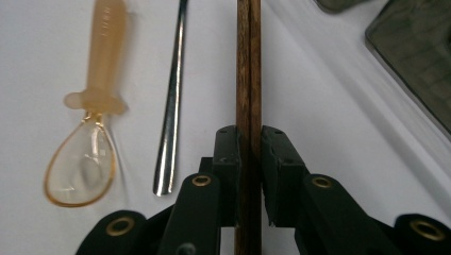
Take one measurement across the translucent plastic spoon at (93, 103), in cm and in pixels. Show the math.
True size ≈ 3.4 cm
Edge pixels: (66, 96), (122, 111)
Apparent size = √((122 − 66)² + (111 − 96)²) = 58 px
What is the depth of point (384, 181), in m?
0.115
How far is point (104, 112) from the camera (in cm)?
12.7
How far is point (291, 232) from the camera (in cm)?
10.3
